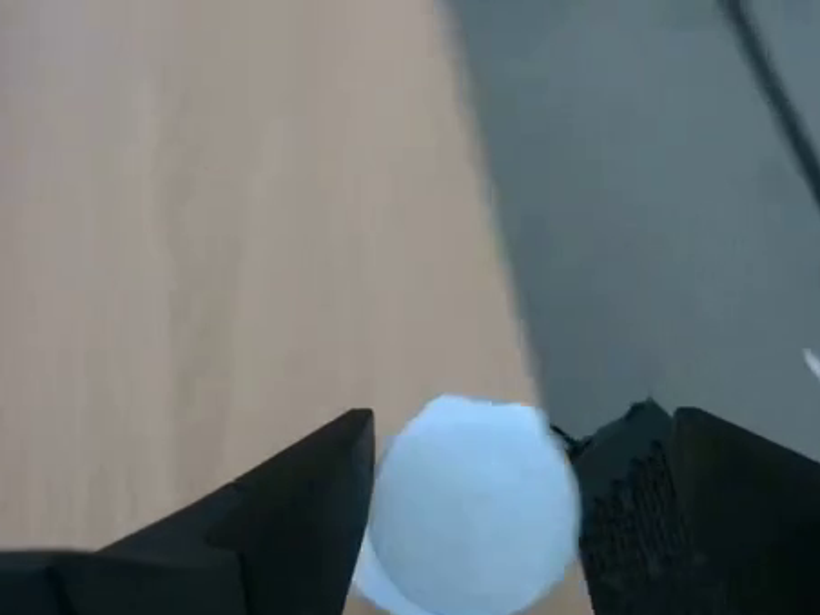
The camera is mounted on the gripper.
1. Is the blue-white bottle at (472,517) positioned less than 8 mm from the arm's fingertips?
nope
